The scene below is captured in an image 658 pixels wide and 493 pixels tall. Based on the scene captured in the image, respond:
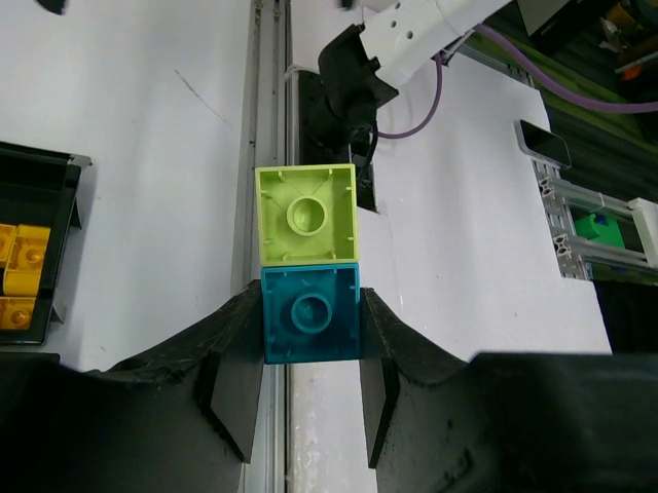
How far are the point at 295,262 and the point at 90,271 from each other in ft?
1.039

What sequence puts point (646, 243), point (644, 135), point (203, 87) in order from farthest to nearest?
point (644, 135) > point (646, 243) > point (203, 87)

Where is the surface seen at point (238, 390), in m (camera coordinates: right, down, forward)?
(-0.023, 0.035, 0.101)

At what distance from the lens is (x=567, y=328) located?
26.00 inches

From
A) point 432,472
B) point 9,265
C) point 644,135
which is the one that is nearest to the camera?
point 432,472

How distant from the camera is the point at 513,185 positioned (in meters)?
0.731

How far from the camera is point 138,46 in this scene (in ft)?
1.553

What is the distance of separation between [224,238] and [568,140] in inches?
120.78

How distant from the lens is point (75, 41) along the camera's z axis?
43.9 centimetres

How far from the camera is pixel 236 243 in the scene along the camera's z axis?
0.447 metres

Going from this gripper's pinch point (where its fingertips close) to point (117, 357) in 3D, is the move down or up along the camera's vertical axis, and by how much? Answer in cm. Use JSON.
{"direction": "down", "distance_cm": 7.9}

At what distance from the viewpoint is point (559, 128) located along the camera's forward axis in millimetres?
2815

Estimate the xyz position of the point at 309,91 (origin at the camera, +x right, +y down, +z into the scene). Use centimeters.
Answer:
(-2.6, -21.8, 55.4)

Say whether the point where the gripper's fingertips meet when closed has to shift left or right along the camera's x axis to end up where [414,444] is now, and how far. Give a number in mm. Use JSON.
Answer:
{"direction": "right", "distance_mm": 19}

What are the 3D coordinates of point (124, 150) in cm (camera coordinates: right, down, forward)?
(-21.5, -10.5, 42.3)

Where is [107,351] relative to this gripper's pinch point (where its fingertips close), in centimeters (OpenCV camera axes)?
(-18.9, 7.3, 20.4)

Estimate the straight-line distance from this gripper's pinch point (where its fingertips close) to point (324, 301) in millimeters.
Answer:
19

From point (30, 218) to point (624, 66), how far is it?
15.838 ft

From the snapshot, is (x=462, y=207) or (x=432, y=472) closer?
(x=432, y=472)

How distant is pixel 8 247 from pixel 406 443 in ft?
1.245

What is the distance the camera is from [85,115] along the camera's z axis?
1.365 ft

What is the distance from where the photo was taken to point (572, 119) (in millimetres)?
2964

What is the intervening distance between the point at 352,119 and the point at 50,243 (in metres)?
0.309

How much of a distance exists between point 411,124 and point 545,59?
3.179 meters

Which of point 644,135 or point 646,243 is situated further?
point 644,135

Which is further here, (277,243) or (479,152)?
(479,152)

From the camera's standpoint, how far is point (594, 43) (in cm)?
374.3
